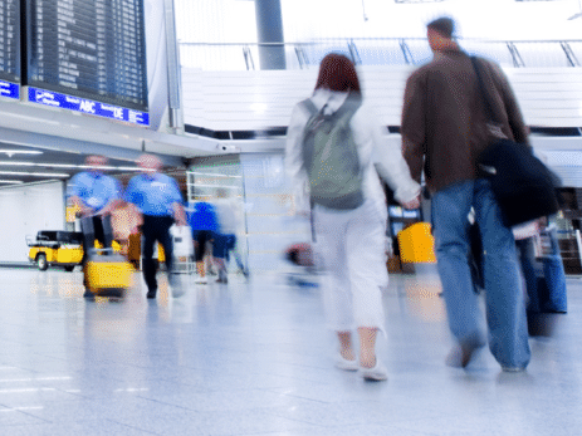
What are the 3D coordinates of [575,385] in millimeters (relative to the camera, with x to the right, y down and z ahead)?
(1109, 651, 2997)

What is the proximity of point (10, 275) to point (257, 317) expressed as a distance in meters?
15.8

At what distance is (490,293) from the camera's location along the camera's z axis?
3.37 m

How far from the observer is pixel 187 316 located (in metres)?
6.63

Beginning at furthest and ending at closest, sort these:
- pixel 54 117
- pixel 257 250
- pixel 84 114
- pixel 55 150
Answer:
pixel 257 250 → pixel 55 150 → pixel 54 117 → pixel 84 114

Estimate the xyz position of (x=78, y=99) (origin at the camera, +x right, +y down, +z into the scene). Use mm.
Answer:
(-3397, -1891, 11864)

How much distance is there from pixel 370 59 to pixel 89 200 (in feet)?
62.7

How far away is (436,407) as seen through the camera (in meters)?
2.60

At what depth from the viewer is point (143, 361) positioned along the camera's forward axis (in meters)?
3.84

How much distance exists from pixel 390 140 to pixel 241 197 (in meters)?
18.5

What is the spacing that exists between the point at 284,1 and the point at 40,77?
19.2m

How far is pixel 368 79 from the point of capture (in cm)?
2410

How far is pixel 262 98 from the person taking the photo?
22.7 metres

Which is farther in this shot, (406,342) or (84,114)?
(84,114)

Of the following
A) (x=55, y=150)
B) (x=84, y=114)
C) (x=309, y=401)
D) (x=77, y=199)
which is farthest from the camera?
(x=55, y=150)

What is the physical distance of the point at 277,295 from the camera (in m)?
9.81

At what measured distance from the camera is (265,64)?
77.2 ft

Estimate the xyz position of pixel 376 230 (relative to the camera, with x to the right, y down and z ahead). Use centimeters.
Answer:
(39, 5, 343)

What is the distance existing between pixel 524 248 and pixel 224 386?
2453mm

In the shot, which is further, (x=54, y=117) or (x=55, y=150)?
(x=55, y=150)

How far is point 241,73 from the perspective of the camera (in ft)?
74.4

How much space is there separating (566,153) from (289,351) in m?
22.8
